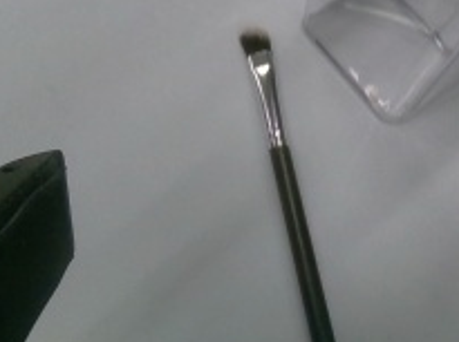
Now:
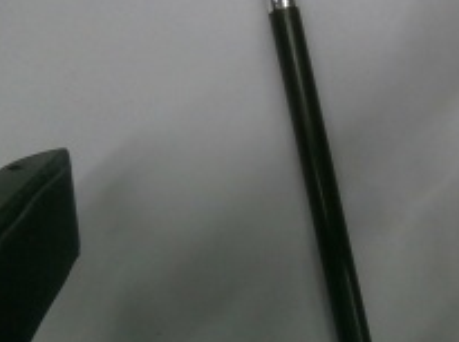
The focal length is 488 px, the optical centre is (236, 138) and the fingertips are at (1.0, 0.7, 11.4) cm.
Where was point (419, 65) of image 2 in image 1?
[374, 184]
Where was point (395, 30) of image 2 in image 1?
[355, 161]
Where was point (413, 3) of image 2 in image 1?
[367, 143]
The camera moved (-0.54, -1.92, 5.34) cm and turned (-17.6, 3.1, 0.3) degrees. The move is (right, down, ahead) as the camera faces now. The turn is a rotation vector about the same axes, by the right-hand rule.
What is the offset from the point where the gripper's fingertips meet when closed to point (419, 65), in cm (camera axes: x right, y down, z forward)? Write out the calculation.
Match in image 1: (374, 184)
Lens distortion: small
Corrected for the turn = (374, 184) rotated by (17.6, -3.1, -0.3) degrees = (348, 32)
Shift in x = 348 - 419 = -71 px
Pixels from centre = 348 - 236 = 112 px
Depth = (focal length · move right - pixels from centre · move ahead) / shift = (488 · (-0.54) - 112 · 5.34) / (-71) = (-263.52 - 598.08) / (-71) = -861.6 / (-71) = 12.1 cm
Right of the camera = (x - centre x) · depth / focal length = (419 - 236) · 12.1 / 488 = 4.5 cm
Down from the camera = (y - centre y) · depth / focal length = (65 - 138) · 12.1 / 488 = -1.8 cm
From the fingertips = (right, down, depth) - fingertips = (4.5, -1.8, 12.1) - (1.0, 0.7, 11.4) = (3.5, -2.5, 0.7) cm
Between the fingers? no
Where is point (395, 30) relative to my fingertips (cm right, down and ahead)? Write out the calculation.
Match in image 1: (355, 161)
Lens distortion: small
Corrected for the turn = (355, 161) rotated by (17.6, -3.1, -0.3) degrees = (330, 8)
Shift in x = 330 - 395 = -65 px
Pixels from centre = 330 - 236 = 94 px
Depth = (focal length · move right - pixels from centre · move ahead) / shift = (488 · (-0.54) - 94 · 5.34) / (-65) = (-263.52 - 501.96) / (-65) = -765.48 / (-65) = 11.8 cm
Right of the camera = (x - centre x) · depth / focal length = (395 - 236) · 11.8 / 488 = 3.8 cm
Down from the camera = (y - centre y) · depth / focal length = (30 - 138) · 11.8 / 488 = -2.6 cm
From the fingertips = (right, down, depth) - fingertips = (3.8, -2.6, 11.8) - (1.0, 0.7, 11.4) = (2.8, -3.3, 0.4) cm
Between the fingers? no
